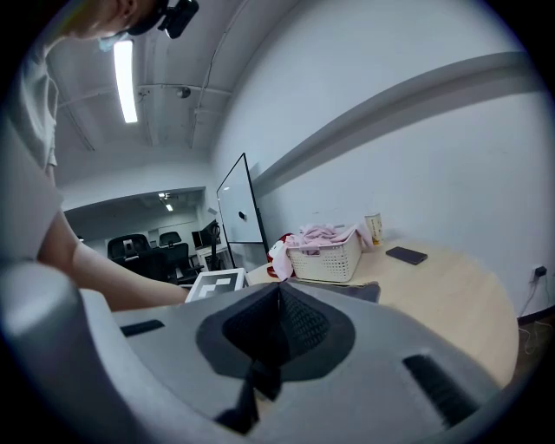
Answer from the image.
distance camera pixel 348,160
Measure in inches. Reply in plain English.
That's 28.0 in.

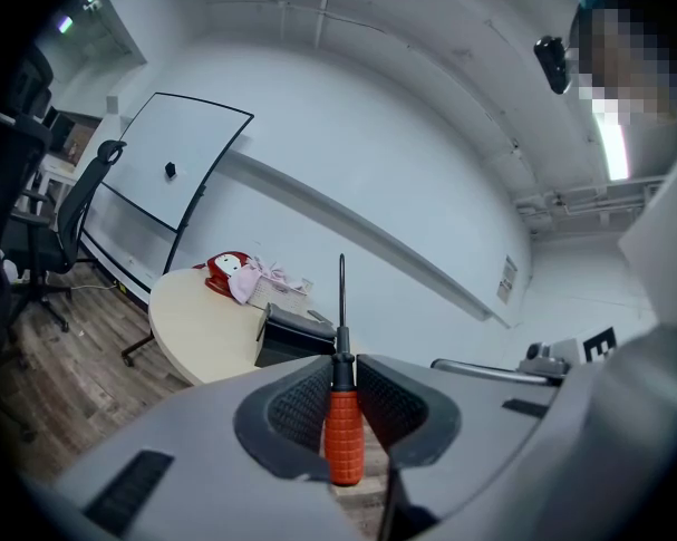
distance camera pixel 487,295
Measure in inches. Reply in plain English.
That's 57.2 in.

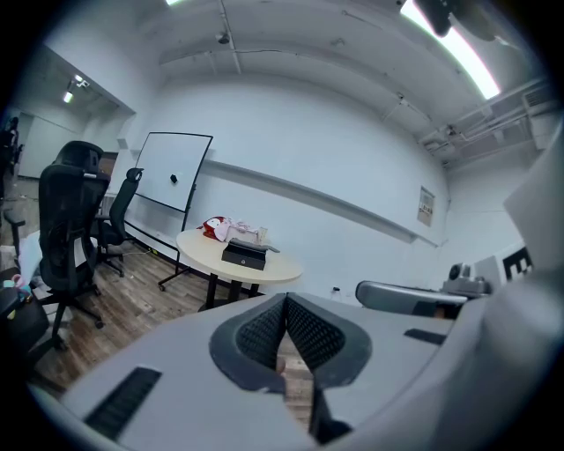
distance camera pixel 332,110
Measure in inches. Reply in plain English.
That's 52.0 in.

